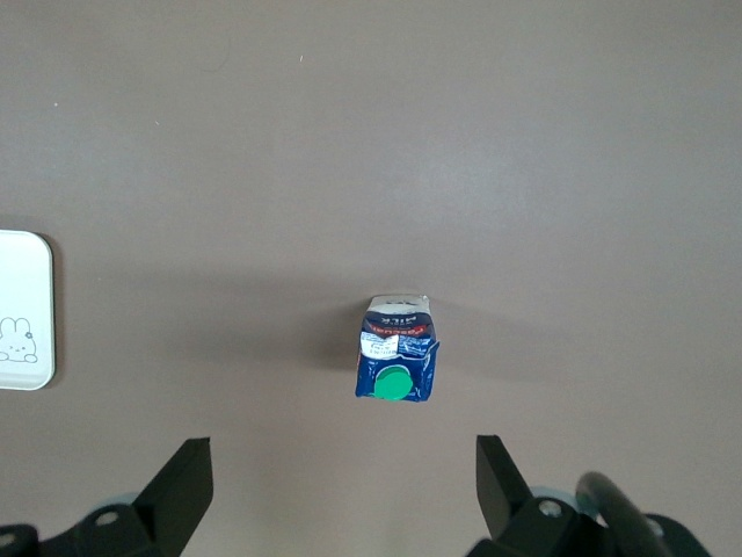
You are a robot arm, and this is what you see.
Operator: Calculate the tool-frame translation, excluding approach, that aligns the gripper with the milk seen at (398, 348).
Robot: 35 millimeters right, then 28 millimeters down
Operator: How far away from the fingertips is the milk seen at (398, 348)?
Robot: roughly 238 millimeters
